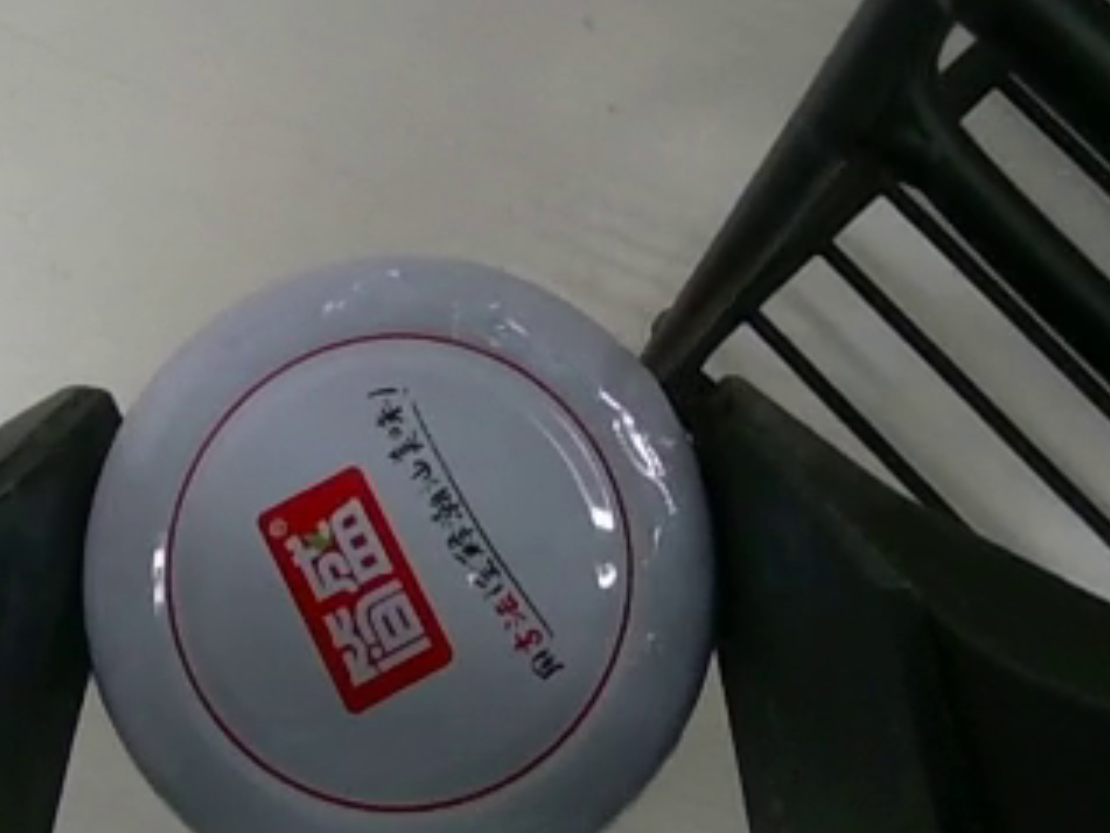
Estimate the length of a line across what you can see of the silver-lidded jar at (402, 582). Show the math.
True size ≈ 5.6 cm
Opposite edges: (85, 582), (709, 582)
Size in the image = 709 − 85 = 624 px
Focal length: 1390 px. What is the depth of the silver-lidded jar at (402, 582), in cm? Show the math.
Depth = focal length × true size ÷ size in the image = 1390 × 5.6 ÷ 624 = 12.5 cm
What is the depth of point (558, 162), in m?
0.240
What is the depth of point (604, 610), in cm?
12.1
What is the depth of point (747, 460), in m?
0.123
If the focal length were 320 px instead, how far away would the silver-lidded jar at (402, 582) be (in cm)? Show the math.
Depth = focal length × true size ÷ size in the image = 320 × 5.6 ÷ 624 = 2.9 cm
